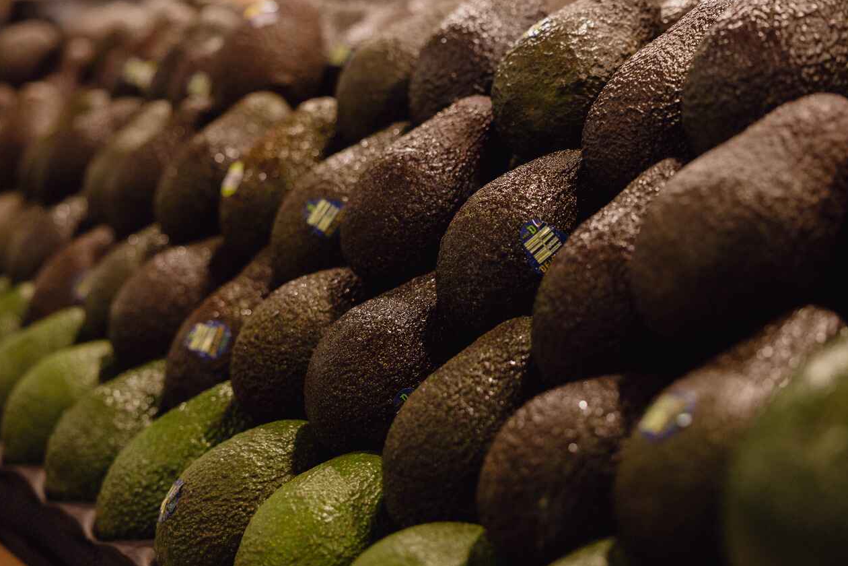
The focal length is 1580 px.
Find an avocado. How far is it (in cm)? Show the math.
Location: (704, 444)
Edges: (634, 552), (805, 306)
Size in the image = sqrt((805 - 634)^2 + (552 - 306)^2) = 300 px
Actual size: about 9.0 cm
Distance = focal length * actual size / size in the image = 1580 * 9.0 / 300 = 47.4 cm
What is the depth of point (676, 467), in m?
0.47
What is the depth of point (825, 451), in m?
0.41
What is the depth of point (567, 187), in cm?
61.4
